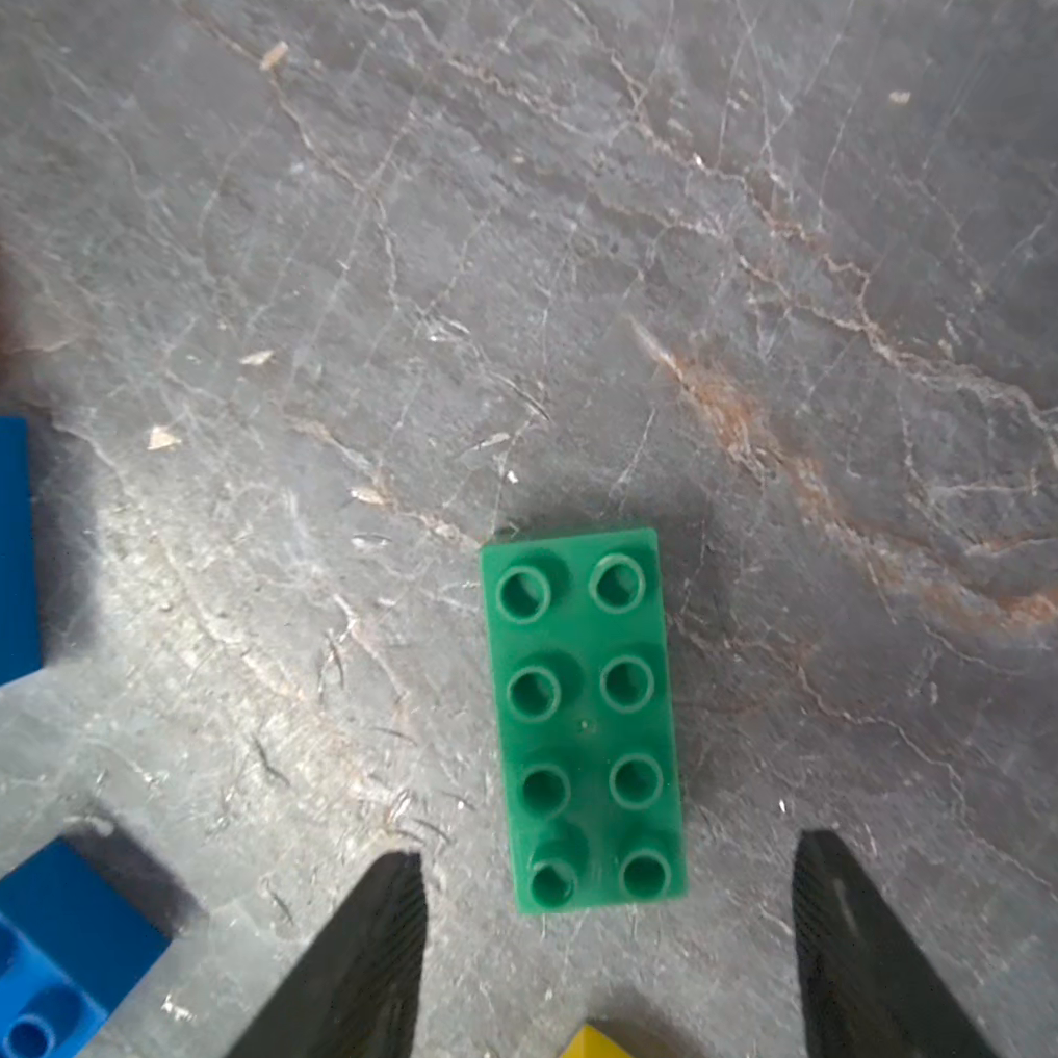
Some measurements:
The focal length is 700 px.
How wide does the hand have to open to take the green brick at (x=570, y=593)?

Side to side, the width of the green brick at (x=570, y=593) is about 3.0 cm.

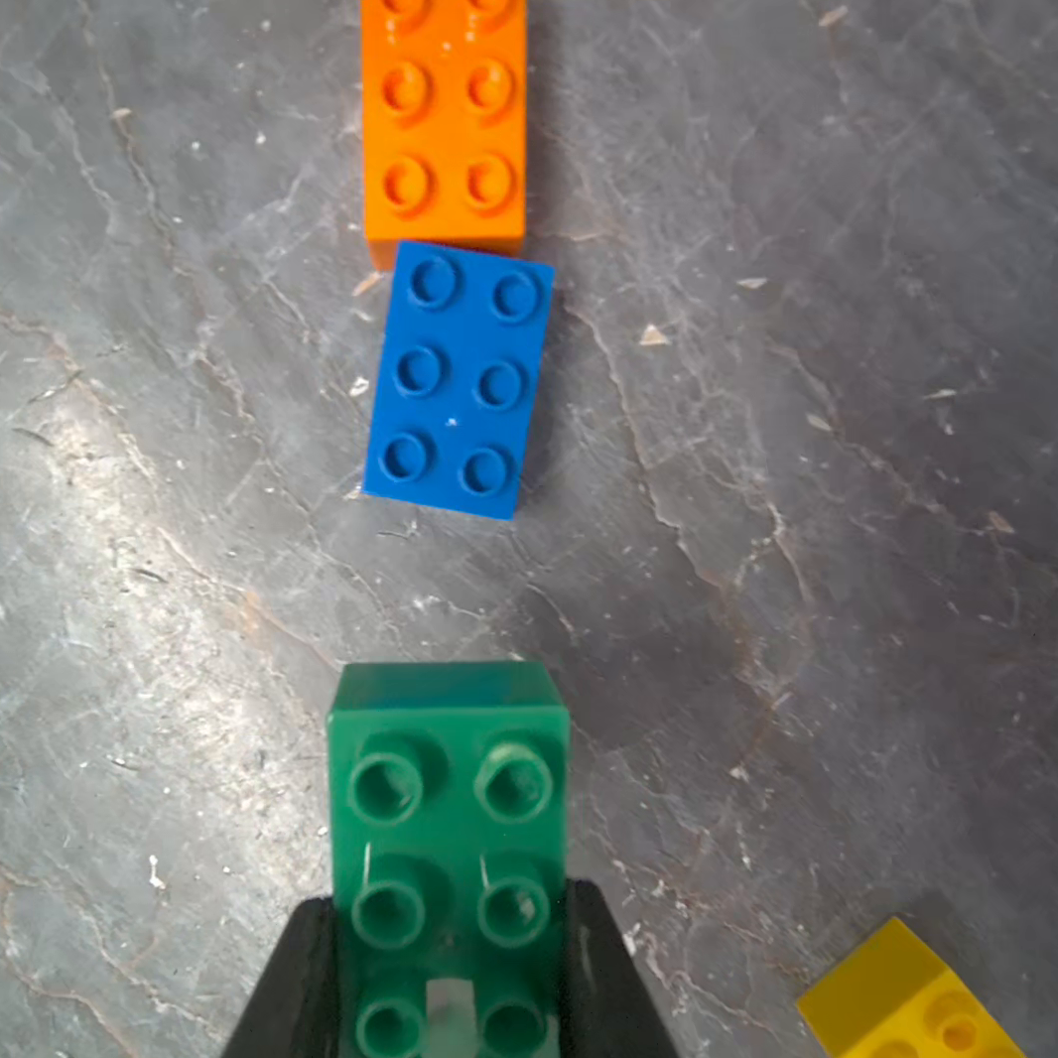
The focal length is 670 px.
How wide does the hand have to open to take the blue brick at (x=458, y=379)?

Side to side, the width of the blue brick at (x=458, y=379) is about 3.2 cm.

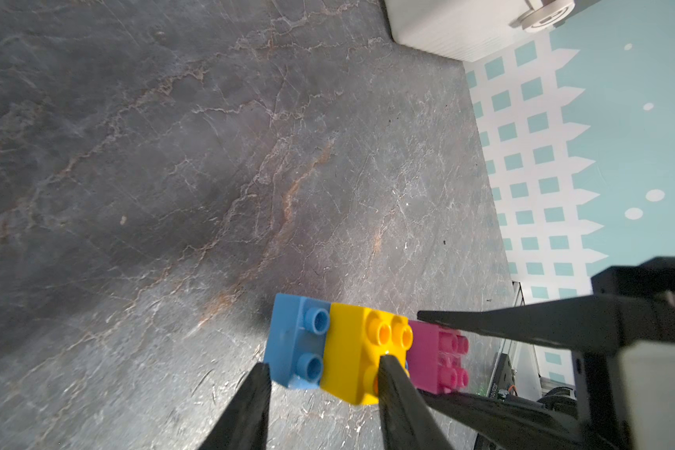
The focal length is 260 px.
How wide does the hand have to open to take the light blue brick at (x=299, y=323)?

Side to side, the width of the light blue brick at (x=299, y=323) is about 2.4 cm.

